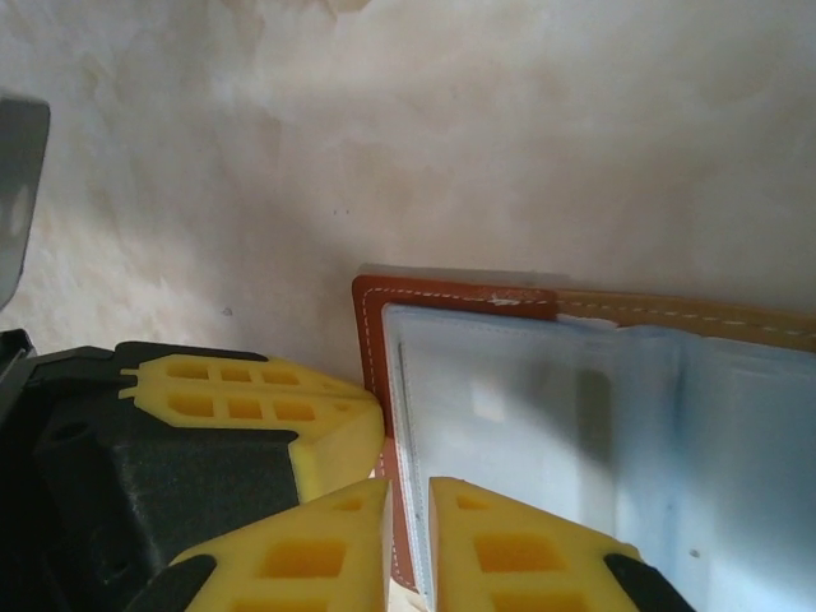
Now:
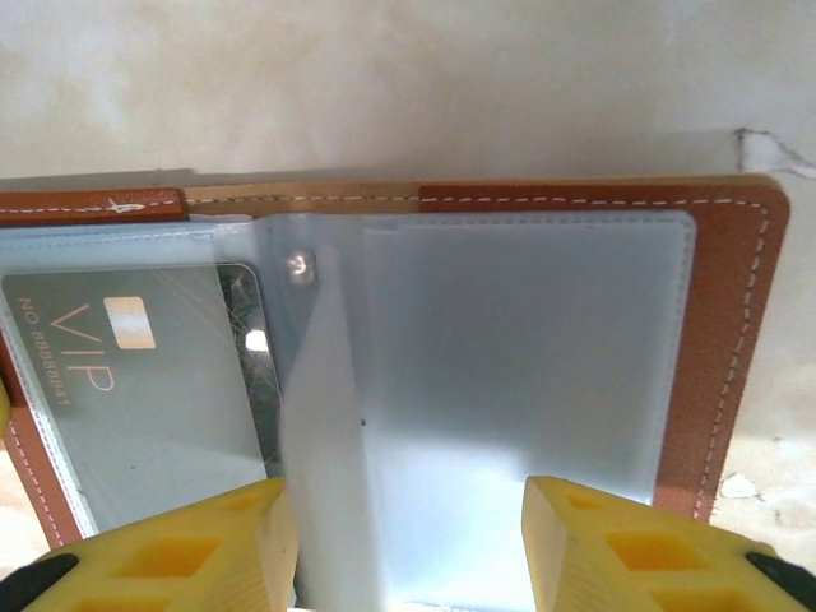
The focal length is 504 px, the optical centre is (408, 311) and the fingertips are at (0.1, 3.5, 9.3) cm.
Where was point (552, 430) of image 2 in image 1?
out of view
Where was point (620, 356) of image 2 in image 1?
out of view
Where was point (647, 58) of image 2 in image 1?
out of view
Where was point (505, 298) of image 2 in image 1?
out of view
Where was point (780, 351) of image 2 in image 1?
out of view
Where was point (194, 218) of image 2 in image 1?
[561, 319]
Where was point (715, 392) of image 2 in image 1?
out of view
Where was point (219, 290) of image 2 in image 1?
[574, 388]
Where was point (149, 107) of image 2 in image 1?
[537, 220]
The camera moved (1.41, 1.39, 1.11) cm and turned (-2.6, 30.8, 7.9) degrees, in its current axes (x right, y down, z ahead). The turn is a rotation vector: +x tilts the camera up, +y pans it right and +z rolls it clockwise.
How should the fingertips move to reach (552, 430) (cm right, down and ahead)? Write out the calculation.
Same point in image 1: out of view, so can't triangulate
Depth by eye ≈ 10.4 cm
Right of the camera = (x - centre x) · depth / focal length = (552 - 408) · 10.4 / 504 = 3.0 cm
Down from the camera = (y - centre y) · depth / focal length = (430 - 311) · 10.4 / 504 = 2.5 cm
Offset = (right, down, depth) - fingertips = (3.0, 2.5, 10.4) - (0.1, 3.5, 9.3) = (2.9, -1.0, 1.1) cm
If I closed now, would that point be between the fingertips? maybe
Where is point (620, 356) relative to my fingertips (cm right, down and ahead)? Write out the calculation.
Same point in image 1: out of view, so can't triangulate
Depth by eye ≈ 9.6 cm
Right of the camera = (x - centre x) · depth / focal length = (620 - 408) · 9.6 / 504 = 4.0 cm
Down from the camera = (y - centre y) · depth / focal length = (356 - 311) · 9.6 / 504 = 0.9 cm
Offset = (right, down, depth) - fingertips = (4.0, 0.9, 9.6) - (0.1, 3.5, 9.3) = (3.9, -2.6, 0.3) cm
If I closed now, would that point be between the fingertips? no
